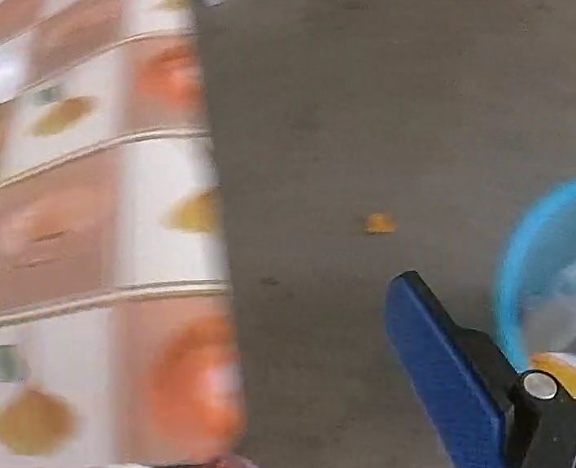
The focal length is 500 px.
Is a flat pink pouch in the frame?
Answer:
No.
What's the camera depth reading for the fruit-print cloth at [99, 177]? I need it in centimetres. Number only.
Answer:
26.3
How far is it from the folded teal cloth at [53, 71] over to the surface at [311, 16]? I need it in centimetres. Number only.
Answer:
Not in frame.
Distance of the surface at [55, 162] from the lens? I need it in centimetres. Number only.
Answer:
27.9
